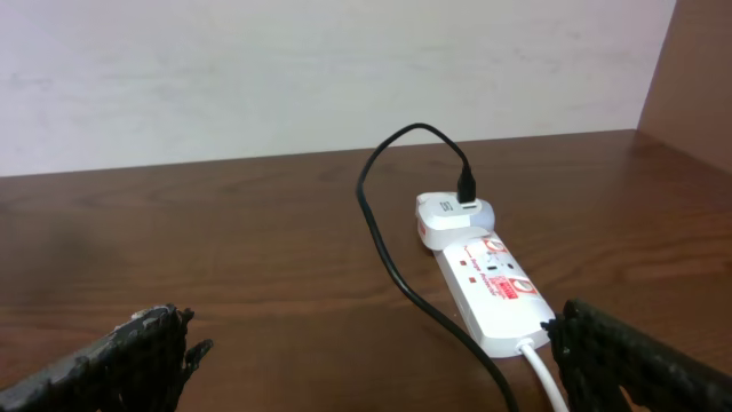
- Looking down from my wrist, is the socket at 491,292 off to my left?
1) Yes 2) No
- 2
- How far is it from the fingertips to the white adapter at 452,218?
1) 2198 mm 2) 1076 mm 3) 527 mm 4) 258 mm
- 4
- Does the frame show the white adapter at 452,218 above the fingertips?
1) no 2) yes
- 2
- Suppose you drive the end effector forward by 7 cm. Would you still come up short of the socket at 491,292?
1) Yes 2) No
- 1
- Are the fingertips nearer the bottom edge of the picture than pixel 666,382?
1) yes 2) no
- 2
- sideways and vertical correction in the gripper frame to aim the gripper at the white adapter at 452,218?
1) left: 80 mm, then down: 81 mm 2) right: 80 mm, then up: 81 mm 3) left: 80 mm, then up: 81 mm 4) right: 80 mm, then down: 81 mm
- 4
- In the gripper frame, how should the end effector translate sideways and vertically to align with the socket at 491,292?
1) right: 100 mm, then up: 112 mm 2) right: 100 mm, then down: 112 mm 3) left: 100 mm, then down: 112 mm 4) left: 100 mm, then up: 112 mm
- 2
